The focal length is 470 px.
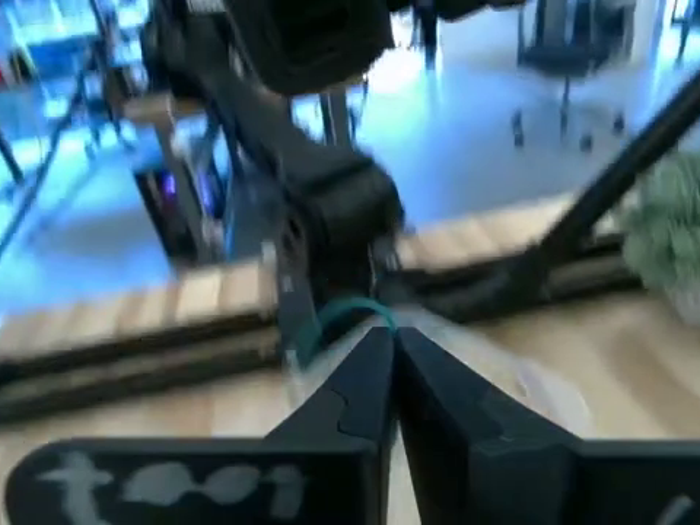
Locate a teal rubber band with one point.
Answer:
[340, 312]

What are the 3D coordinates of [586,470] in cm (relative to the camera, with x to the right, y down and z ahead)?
(1.8, 1.6, 3.6)

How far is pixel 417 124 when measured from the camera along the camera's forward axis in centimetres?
369.5

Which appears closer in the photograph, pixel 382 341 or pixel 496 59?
pixel 382 341

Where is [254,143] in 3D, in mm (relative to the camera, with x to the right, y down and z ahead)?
(-75, -93, 371)

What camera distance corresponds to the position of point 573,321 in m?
0.391

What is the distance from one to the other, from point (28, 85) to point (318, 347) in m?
4.263

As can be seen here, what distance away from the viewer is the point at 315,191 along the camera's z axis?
0.327m

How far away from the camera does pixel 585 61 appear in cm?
292.9

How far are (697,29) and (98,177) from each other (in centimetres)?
490.2

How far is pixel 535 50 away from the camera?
3.118 meters

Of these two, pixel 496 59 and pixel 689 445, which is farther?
pixel 496 59

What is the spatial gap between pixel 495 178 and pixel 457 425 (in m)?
2.791

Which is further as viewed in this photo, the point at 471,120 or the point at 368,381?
the point at 471,120

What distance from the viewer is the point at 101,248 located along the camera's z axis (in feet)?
8.667

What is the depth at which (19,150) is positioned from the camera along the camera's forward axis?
3883 millimetres

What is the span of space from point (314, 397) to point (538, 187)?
2.679 m

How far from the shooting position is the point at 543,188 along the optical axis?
8.176 ft
